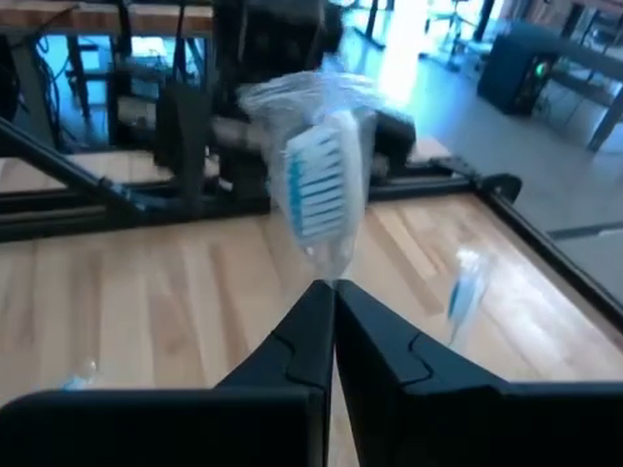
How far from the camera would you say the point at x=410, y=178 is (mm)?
644 millimeters
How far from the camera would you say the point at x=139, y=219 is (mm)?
493 millimeters
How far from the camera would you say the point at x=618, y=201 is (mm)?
2401 millimeters
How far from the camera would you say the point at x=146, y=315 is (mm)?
405 millimeters
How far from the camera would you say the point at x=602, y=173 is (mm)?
2645 millimeters
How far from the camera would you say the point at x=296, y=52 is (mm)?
256 millimeters
